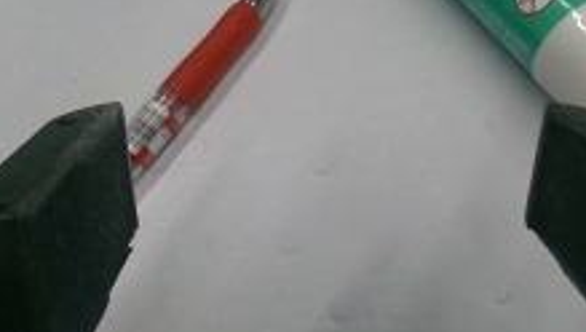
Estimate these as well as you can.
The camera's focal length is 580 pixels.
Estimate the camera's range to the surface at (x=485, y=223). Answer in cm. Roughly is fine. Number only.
14
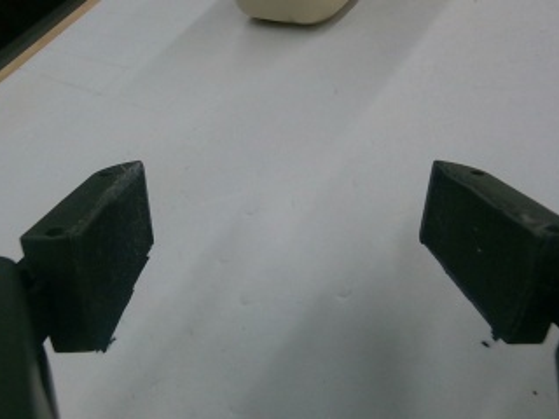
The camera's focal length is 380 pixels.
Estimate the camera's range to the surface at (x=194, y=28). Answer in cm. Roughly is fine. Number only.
28
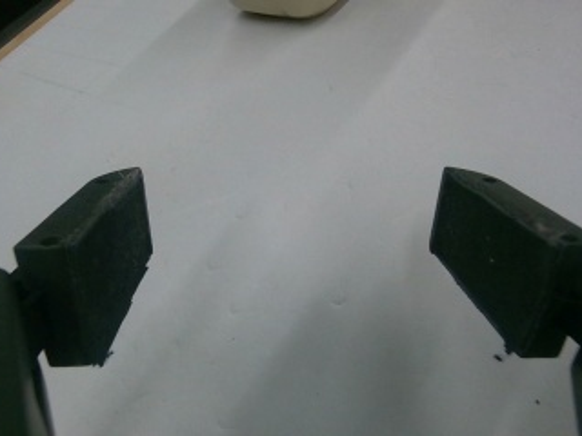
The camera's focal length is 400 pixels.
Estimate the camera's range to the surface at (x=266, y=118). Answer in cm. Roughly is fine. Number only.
19
